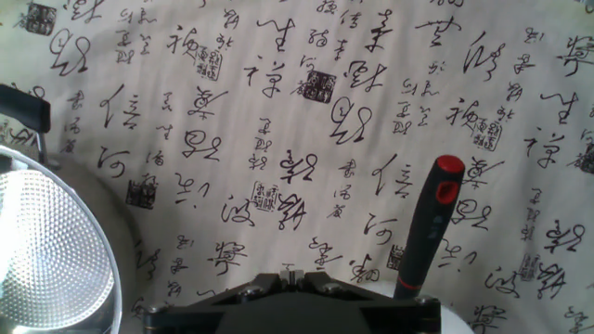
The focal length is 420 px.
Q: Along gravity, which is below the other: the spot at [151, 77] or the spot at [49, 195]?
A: the spot at [151, 77]
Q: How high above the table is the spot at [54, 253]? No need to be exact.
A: 17 millimetres
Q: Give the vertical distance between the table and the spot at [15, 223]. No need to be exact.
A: 16 millimetres
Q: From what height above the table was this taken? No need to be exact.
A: 408 millimetres
